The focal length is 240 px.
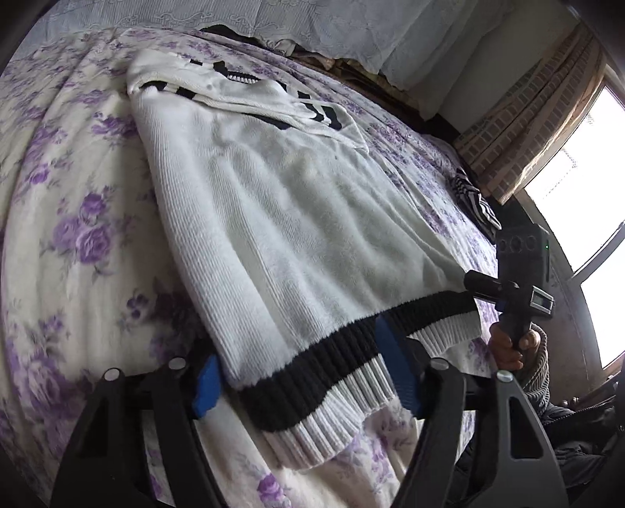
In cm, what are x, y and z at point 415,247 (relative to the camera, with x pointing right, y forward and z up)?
(10.5, 22.3, 0.9)

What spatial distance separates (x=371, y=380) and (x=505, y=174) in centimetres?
94.5

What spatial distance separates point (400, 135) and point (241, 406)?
675 millimetres

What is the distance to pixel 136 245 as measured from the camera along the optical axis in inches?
4.07

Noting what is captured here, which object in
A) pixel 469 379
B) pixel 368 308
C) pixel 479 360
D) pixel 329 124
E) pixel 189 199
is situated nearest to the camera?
pixel 469 379

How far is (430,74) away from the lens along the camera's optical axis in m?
0.711

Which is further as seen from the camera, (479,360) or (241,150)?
(479,360)

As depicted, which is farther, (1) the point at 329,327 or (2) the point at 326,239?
(2) the point at 326,239

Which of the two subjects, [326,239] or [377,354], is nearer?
[377,354]

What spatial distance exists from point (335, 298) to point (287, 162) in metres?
0.130

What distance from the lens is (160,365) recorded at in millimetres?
87

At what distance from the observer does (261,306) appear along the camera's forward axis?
0.114 m

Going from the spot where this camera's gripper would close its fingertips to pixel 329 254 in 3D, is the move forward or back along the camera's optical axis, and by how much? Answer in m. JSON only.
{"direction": "forward", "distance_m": 0.043}

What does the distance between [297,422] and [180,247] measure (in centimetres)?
9.6

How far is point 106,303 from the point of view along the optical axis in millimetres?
83

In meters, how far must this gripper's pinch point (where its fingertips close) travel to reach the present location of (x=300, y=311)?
0.007

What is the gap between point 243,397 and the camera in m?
0.085

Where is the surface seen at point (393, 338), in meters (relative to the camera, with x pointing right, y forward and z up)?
(0.034, 0.090, -0.033)

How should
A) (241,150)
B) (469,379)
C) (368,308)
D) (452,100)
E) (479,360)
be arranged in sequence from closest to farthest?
1. (469,379)
2. (368,308)
3. (241,150)
4. (479,360)
5. (452,100)

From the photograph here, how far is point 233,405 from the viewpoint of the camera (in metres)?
0.084

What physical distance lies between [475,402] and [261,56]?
0.641 metres

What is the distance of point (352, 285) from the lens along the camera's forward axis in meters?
0.167

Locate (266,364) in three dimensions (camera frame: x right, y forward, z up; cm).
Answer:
(-1.8, 9.5, -4.6)

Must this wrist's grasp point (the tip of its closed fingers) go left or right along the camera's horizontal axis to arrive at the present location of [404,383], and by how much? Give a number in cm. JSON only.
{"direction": "right", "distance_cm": 3.4}

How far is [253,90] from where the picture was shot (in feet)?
0.881

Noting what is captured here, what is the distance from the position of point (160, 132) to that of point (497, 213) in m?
1.066

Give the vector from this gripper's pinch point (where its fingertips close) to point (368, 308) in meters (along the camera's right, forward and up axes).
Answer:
(0.041, 0.031, -0.001)
